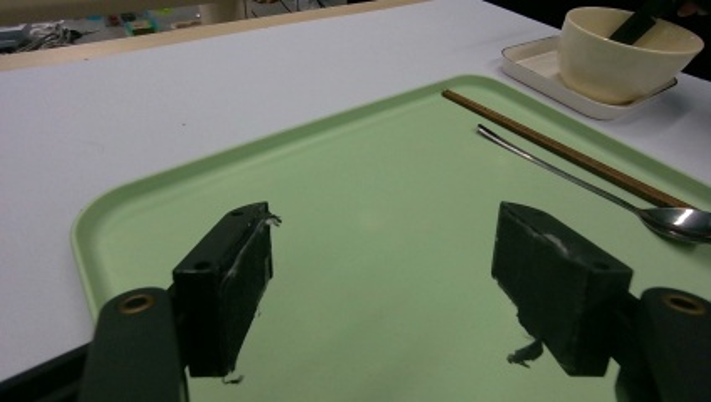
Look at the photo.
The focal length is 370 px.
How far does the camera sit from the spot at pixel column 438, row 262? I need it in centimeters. 21.5 centimeters.
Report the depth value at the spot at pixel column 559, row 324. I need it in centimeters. 7.5 centimeters.
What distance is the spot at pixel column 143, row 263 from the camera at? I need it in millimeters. 197 millimeters.
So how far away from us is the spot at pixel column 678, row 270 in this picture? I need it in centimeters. 22.5 centimeters.
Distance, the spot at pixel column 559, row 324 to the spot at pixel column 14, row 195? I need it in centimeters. 30.1 centimeters.
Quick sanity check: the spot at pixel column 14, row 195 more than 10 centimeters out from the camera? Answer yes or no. Yes.
